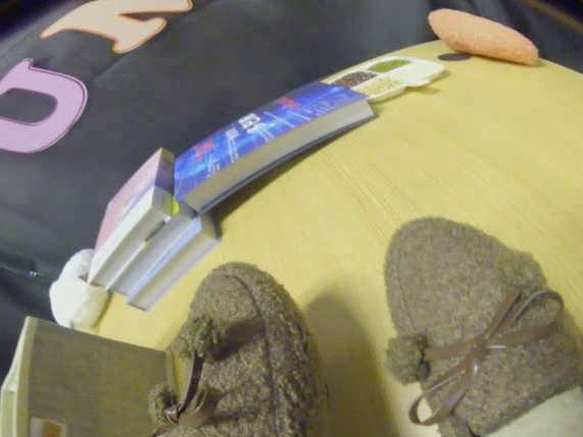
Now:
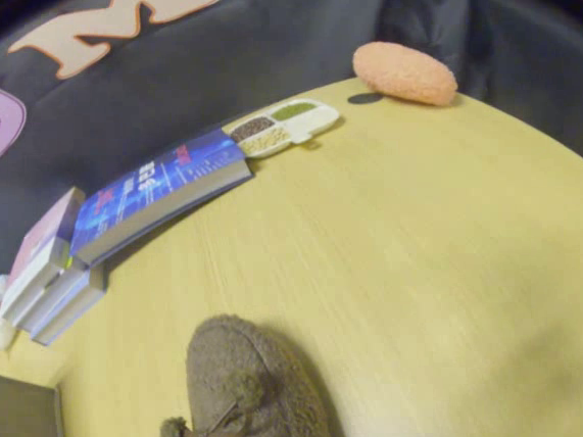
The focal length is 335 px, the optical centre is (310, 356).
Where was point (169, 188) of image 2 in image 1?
[290, 125]
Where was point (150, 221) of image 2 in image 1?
[272, 158]
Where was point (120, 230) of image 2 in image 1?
[237, 169]
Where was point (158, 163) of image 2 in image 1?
[261, 113]
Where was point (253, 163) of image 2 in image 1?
[374, 105]
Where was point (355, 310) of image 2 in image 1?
[549, 228]
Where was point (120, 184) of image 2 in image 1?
[220, 135]
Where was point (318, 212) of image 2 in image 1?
[470, 141]
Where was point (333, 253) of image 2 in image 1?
[504, 176]
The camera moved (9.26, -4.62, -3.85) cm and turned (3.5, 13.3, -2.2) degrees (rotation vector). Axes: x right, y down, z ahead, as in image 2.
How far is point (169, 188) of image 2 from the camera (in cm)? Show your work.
In image 1: (290, 125)
Lens distortion: too large to triangulate
Estimated depth ≈ 34.0 cm
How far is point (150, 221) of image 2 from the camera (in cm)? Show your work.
In image 1: (272, 158)
Lens distortion: too large to triangulate
Estimated depth ≈ 35.9 cm
